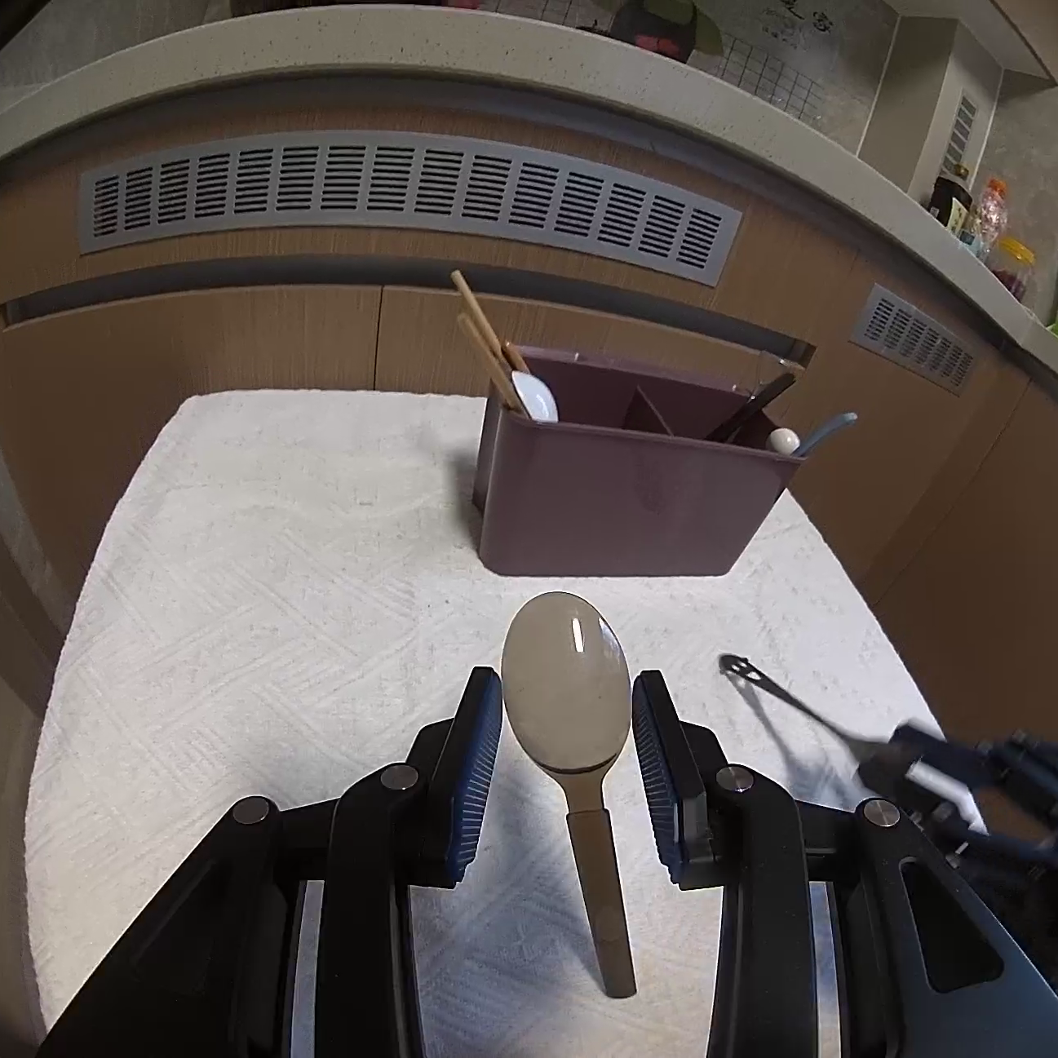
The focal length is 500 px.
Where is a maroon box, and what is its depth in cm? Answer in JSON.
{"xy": [618, 489], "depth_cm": 25.7}
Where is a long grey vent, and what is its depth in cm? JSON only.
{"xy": [895, 330], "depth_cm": 46.7}
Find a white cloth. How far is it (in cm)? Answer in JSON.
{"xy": [292, 599], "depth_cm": 23.8}
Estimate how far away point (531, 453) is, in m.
0.232
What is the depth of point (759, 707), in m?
0.264
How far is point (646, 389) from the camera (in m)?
0.302
